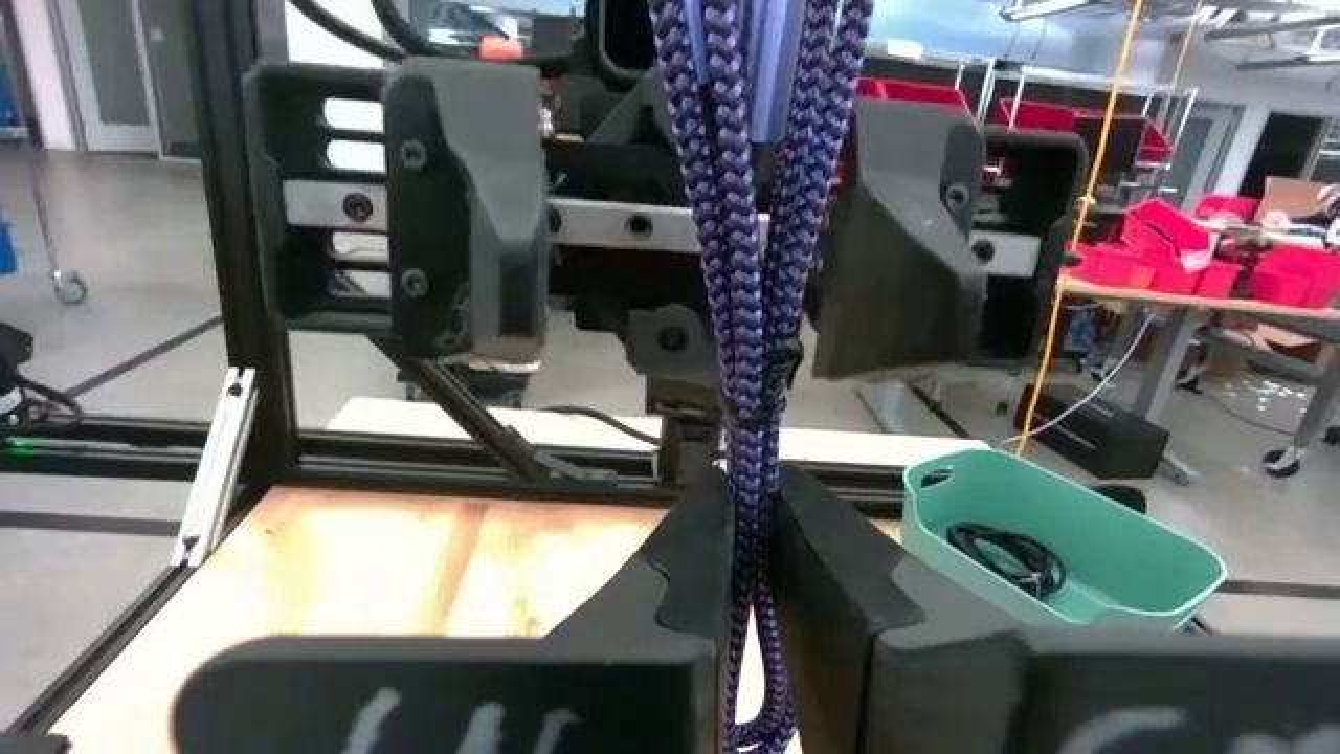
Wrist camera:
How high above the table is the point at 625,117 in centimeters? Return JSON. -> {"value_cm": 33}
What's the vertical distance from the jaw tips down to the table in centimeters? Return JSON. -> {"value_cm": 28}
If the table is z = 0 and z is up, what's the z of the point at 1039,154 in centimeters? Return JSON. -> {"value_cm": 34}
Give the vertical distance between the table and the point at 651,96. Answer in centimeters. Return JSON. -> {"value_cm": 34}
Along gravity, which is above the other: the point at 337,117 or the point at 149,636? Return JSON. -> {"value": "point at 337,117"}
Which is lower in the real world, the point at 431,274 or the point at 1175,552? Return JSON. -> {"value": "point at 1175,552"}
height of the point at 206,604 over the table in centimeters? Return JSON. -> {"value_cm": 0}
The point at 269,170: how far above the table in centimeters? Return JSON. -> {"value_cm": 31}
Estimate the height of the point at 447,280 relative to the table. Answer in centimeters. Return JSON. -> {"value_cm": 30}
